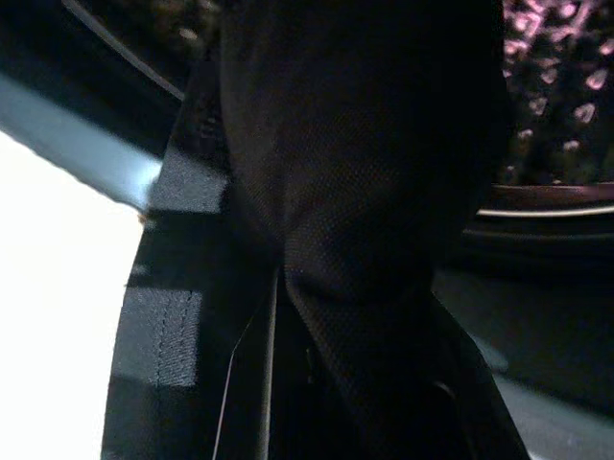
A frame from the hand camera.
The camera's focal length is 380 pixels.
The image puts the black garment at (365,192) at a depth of 7.4 centimeters.
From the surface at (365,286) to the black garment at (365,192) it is 1.9 centimeters.
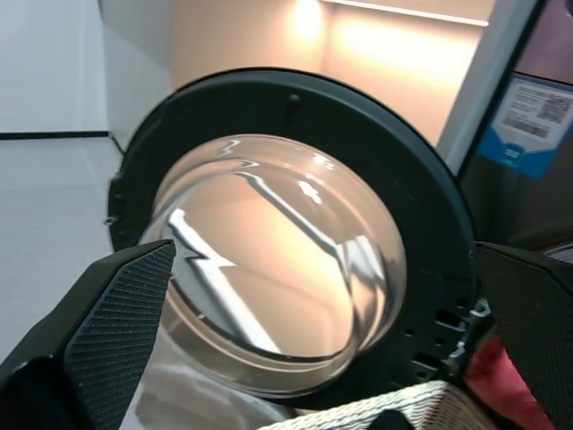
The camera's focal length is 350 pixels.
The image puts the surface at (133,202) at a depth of 39.2 centimeters.
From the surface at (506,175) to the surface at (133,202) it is 37.6 centimeters.
